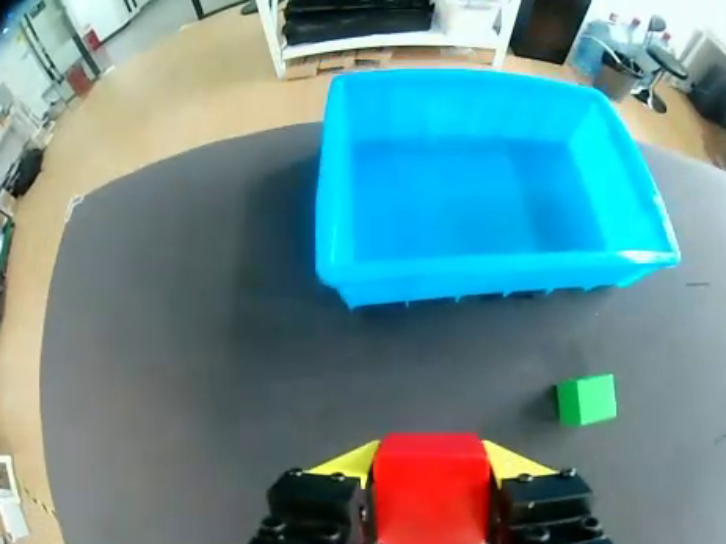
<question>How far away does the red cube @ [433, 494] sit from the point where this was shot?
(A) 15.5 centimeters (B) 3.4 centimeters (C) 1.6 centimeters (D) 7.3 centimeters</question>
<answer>D</answer>
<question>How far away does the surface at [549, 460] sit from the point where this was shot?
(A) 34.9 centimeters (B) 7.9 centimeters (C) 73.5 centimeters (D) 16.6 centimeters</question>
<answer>D</answer>
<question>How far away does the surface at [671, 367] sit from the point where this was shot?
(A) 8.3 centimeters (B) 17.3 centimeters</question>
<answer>B</answer>
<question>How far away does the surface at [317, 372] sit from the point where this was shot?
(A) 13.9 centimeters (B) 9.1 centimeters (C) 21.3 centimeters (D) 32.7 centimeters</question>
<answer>C</answer>
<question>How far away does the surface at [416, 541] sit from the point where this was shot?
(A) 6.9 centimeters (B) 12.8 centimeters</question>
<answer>A</answer>
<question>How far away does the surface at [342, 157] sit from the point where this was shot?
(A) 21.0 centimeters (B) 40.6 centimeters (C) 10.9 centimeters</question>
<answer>A</answer>
